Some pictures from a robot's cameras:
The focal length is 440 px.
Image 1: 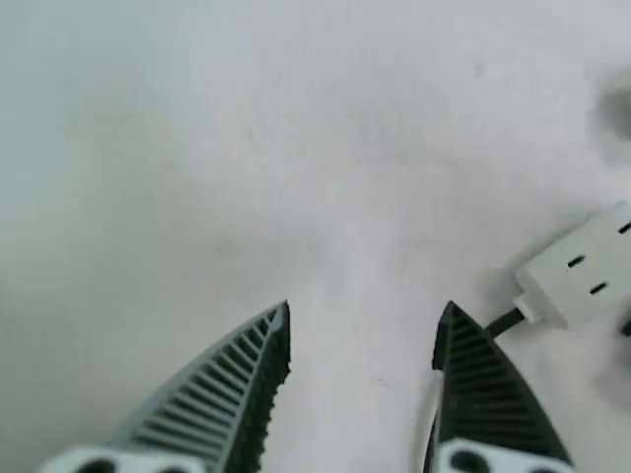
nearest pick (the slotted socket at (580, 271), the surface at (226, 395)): The surface at (226, 395).
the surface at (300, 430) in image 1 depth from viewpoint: 18 centimeters.
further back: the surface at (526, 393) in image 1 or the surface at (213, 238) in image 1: The surface at (213, 238) in image 1.
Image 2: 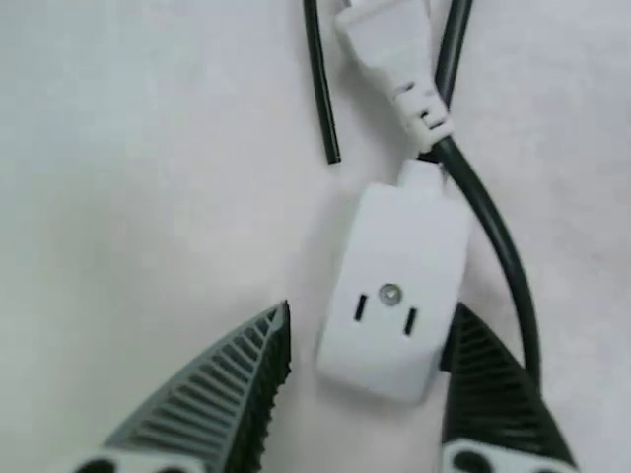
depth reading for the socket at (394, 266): 10 centimeters.
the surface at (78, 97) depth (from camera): 14 centimeters.
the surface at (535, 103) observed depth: 11 centimeters.
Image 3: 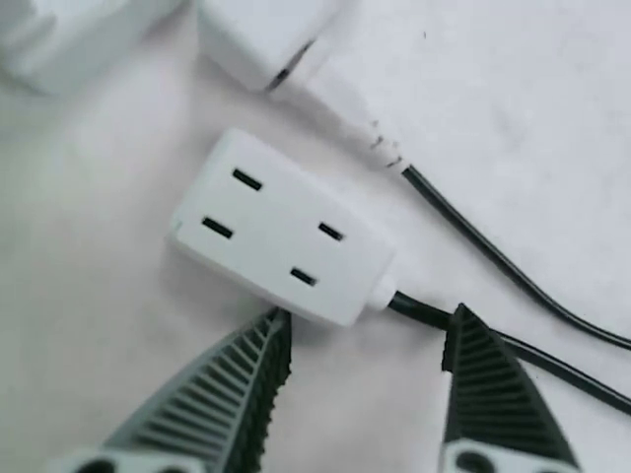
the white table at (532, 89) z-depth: 12 centimeters.
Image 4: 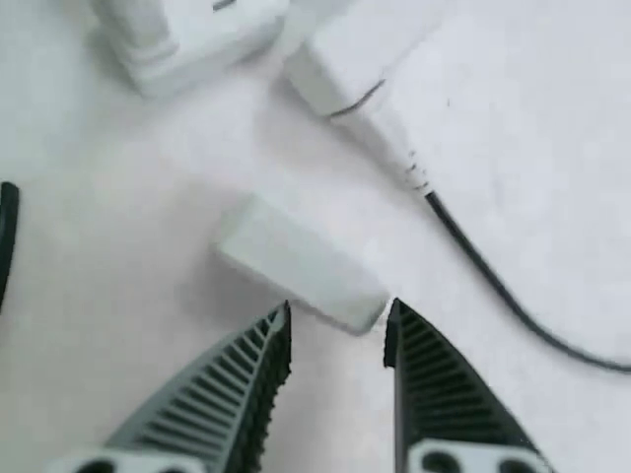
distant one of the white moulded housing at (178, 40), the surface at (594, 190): The surface at (594, 190).
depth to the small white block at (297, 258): 14 centimeters.
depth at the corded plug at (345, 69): 12 centimeters.
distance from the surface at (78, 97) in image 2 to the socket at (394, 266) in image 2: 11 centimeters.
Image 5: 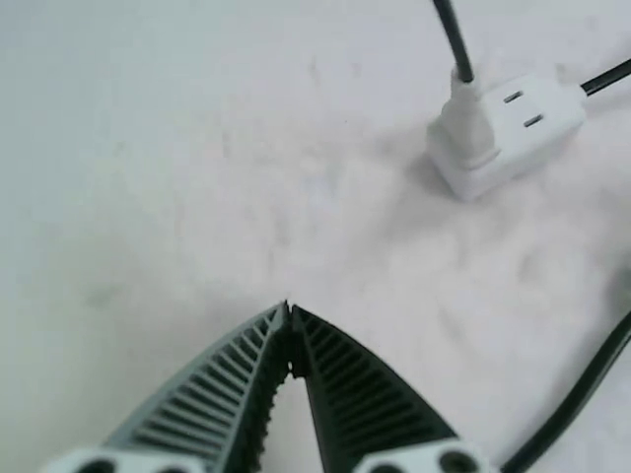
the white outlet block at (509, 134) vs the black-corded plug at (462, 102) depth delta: 2 centimeters.
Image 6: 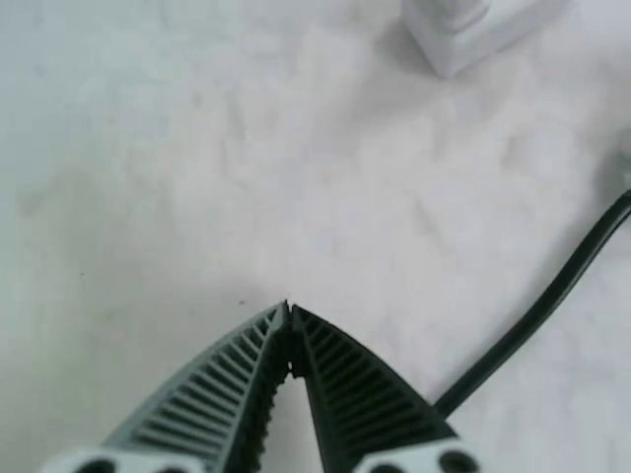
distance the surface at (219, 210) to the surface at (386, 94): 7 centimeters.
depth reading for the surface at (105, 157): 16 centimeters.
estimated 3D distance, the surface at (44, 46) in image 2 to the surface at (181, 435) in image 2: 13 centimeters.
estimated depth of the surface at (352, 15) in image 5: 22 centimeters.
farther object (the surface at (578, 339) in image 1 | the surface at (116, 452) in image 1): The surface at (578, 339) in image 1.
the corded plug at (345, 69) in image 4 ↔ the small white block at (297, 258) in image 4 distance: 6 centimeters.
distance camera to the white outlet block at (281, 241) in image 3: 10 centimeters.
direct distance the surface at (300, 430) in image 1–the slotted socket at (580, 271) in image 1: 13 centimeters.
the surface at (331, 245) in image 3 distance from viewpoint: 10 centimeters.
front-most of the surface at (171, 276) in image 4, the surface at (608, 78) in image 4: The surface at (171, 276) in image 4.
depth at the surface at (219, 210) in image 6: 15 centimeters.
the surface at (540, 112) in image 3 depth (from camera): 12 centimeters.
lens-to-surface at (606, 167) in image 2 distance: 11 centimeters.
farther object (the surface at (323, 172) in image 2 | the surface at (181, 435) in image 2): The surface at (323, 172) in image 2.
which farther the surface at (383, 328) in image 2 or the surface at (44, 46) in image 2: The surface at (44, 46) in image 2.
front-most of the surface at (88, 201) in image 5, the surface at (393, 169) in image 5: The surface at (393, 169) in image 5.
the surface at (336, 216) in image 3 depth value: 10 centimeters.
